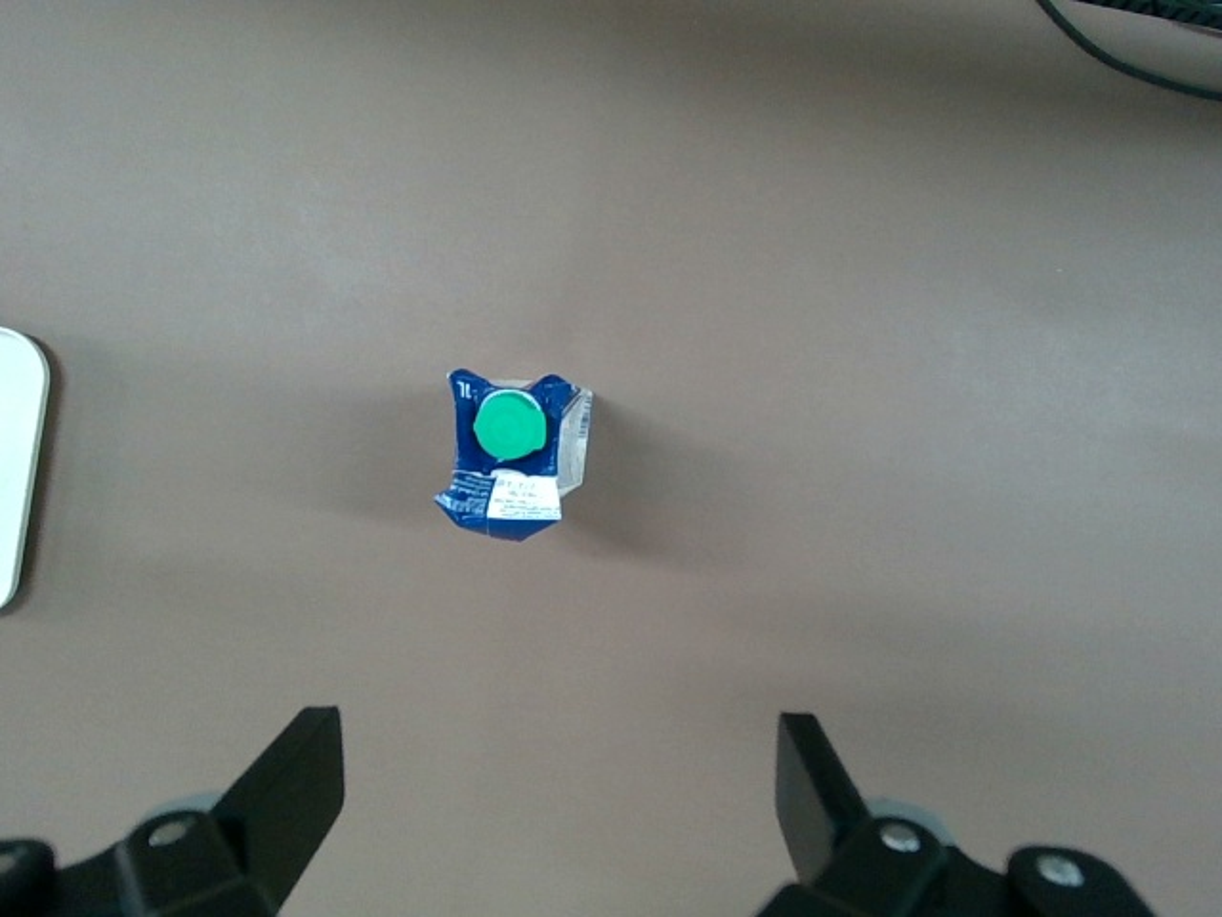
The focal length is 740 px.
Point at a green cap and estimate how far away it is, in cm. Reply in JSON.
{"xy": [510, 421], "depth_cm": 34.6}
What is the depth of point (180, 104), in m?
0.53
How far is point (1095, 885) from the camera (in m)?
0.09
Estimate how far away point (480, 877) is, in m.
0.58
